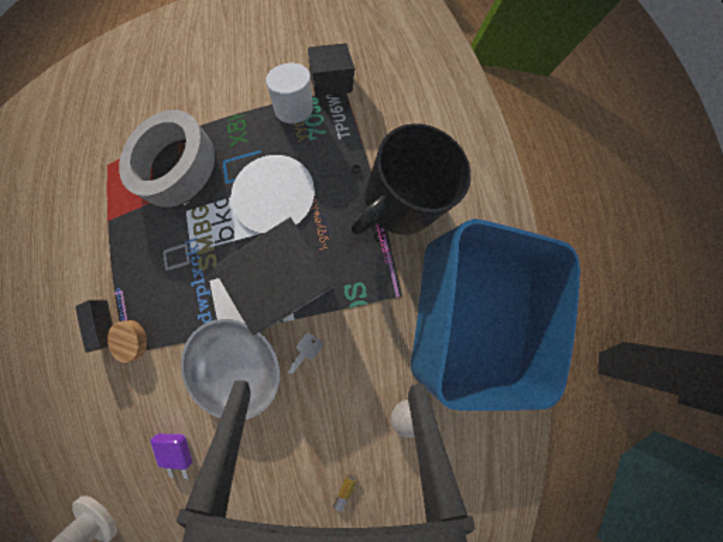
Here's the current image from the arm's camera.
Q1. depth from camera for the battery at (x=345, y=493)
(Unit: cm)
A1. Roughly 29.0 centimeters.

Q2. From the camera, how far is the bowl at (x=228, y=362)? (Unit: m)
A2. Roughly 0.300 meters.

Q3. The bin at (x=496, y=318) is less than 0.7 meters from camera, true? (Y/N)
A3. Y.

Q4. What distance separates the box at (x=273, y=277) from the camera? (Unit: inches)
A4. Roughly 9.6 inches.

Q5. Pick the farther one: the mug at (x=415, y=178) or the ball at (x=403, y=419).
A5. The mug.

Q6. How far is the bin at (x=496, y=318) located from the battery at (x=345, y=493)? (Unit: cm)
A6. Roughly 27.1 centimeters.

